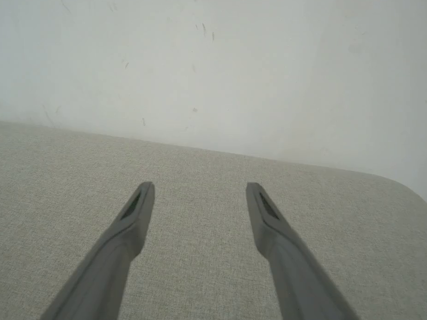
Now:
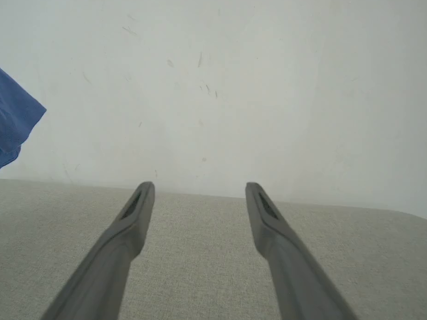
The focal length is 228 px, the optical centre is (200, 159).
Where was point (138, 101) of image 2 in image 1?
[125, 38]
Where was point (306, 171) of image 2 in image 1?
[298, 129]
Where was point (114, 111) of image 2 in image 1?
[98, 48]
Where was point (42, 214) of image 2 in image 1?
[22, 157]
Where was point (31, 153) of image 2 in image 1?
[7, 90]
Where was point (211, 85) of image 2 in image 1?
[209, 25]
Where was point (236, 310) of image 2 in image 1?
[218, 259]
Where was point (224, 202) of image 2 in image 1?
[212, 155]
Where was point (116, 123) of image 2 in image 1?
[99, 62]
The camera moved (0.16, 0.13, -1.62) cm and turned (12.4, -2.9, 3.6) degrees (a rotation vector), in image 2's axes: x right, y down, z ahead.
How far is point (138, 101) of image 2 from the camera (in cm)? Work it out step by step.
Same point in image 1: (125, 38)
Lens distortion: small
With the camera's turn undone = (125, 38) rotated by (-12.4, 2.9, -3.6) degrees = (138, 101)
Shift in x = 138 - 138 = 0 px, too small to triangulate
Depth ≈ 52.3 cm
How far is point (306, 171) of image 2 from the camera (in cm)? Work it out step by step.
Same point in image 1: (298, 129)
Lens distortion: small
With the camera's turn undone = (298, 129) rotated by (-12.4, 2.9, -3.6) degrees = (311, 172)
Shift in x = 311 - 306 = 5 px, too small to triangulate
Depth ≈ 52.4 cm
